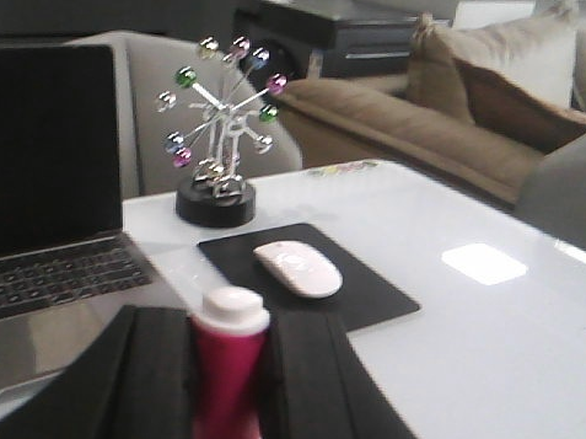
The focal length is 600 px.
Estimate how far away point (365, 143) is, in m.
1.585
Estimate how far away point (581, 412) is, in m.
0.504
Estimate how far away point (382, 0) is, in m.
2.467
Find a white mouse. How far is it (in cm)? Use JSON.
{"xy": [301, 267], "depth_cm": 63.2}
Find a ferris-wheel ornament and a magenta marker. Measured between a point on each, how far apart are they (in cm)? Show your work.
Ferris-wheel ornament: at (214, 199), depth: about 75.3 cm
Magenta marker: at (231, 322), depth: about 10.8 cm
Gap in the image plane: about 4.7 cm
Depth gap = 75.3 - 10.8 = 64.5 cm
Total distance = sqrt(gap in the image plane^2 + depth gap^2) = sqrt(4.7^2 + 64.5^2) = 64.7 cm
